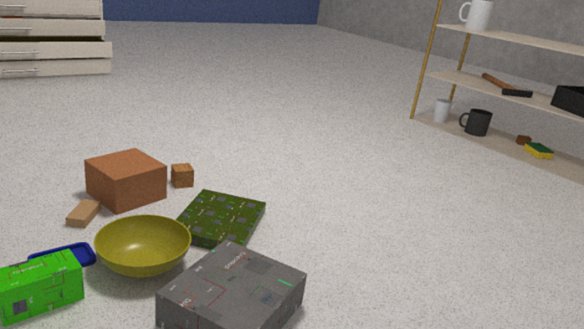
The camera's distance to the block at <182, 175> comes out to 123 cm.
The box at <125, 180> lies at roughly 107 cm from the camera.
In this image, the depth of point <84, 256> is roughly 92 cm.
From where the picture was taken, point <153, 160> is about 117 cm away.
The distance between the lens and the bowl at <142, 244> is 97 cm.
